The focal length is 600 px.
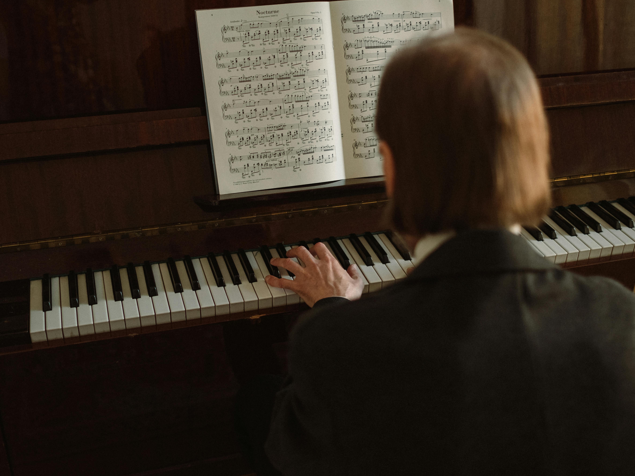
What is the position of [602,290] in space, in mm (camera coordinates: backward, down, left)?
(-757, 67, -358)

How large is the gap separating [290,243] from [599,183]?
1014mm

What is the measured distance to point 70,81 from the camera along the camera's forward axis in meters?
1.53

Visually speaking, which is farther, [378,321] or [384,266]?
[384,266]

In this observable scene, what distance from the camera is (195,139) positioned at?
158cm

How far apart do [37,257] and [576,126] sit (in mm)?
1613

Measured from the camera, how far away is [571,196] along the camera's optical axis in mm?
1896

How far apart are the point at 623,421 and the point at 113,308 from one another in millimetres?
1086

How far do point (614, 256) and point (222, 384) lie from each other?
1.18 m

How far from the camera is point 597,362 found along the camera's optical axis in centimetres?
73

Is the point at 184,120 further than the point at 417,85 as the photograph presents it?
Yes

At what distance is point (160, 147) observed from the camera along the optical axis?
1.59 metres

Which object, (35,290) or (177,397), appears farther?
(177,397)

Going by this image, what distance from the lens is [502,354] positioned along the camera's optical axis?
0.69 meters

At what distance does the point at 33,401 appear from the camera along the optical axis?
1.58 meters

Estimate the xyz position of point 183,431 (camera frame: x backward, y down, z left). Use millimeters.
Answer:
(-1827, 598, 413)

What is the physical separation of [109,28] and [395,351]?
3.99ft

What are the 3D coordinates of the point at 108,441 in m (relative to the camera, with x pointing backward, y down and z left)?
(-1.75, 0.60, 0.62)

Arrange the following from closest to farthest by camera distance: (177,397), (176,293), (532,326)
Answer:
(532,326)
(176,293)
(177,397)

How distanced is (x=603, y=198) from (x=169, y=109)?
4.50ft

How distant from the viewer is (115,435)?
1745 mm

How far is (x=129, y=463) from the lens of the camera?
5.96 ft

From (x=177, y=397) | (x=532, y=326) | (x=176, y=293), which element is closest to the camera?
(x=532, y=326)
